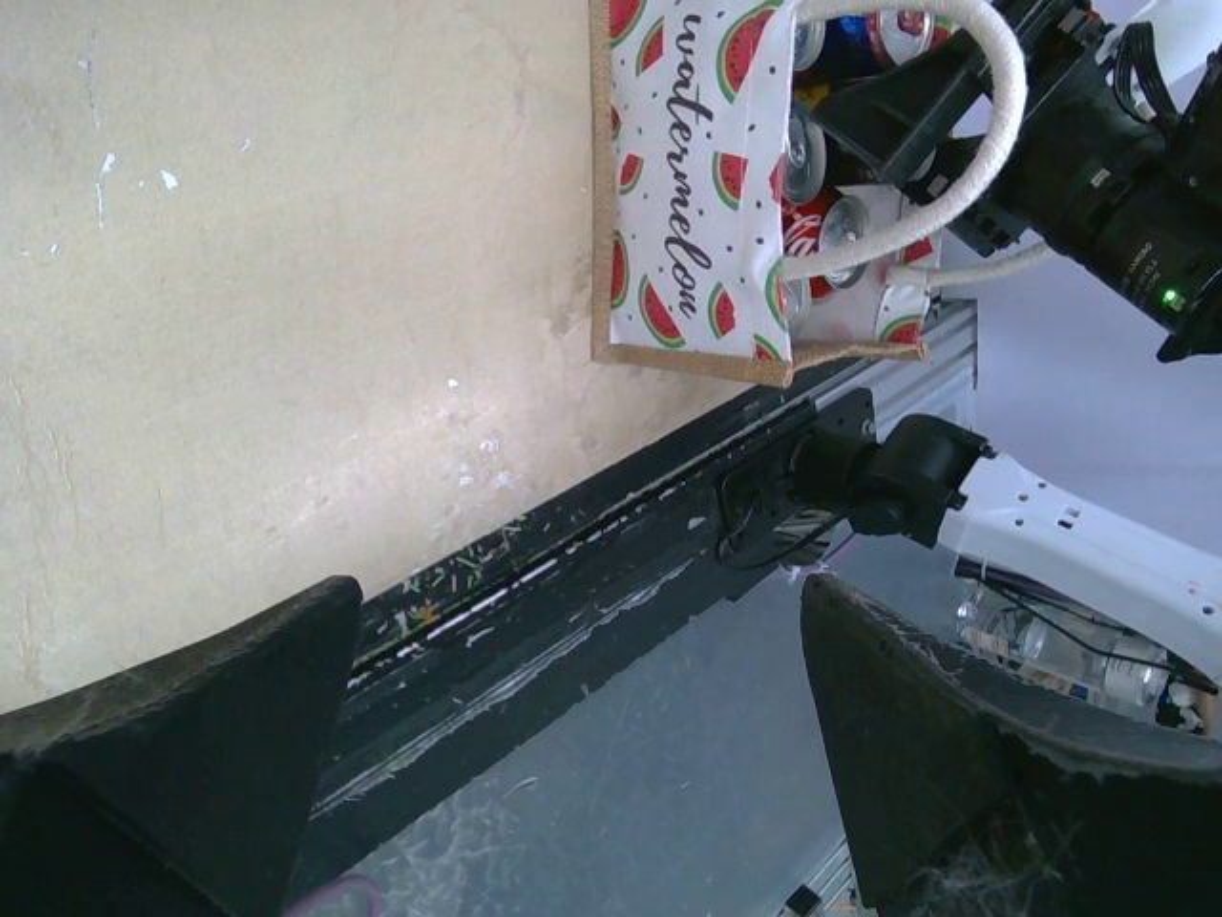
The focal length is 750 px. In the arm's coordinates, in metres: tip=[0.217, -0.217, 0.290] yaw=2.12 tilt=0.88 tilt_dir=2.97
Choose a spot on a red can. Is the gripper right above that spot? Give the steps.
Red can: at (833, 220)
Going straight down, the gripper lands at: (241, 423)
Error right in the picture: about 0.299 m
Error up in the picture: about 0.105 m
Picture right, in the arm's axes = (cos(yaw), sin(yaw)) = (cos(2.12), sin(2.12)) = (-0.522, 0.853)
Picture up, in the arm's axes = (-sin(yaw), cos(yaw)) = (-0.853, -0.522)
Move = error right * picture right + error up * picture up = 0.299 * (-0.522, 0.853) + 0.105 * (-0.853, -0.522) = (-0.246, 0.200) m
New position = tip + move = (0.217, -0.217) + (-0.246, 0.200) = (-0.029, -0.017) m
Length of the move = sqrt((-0.246)^2 + 0.200^2) = 0.317 m
Lined up (within 0.02 m)? 0.317 >= 0.02, so no
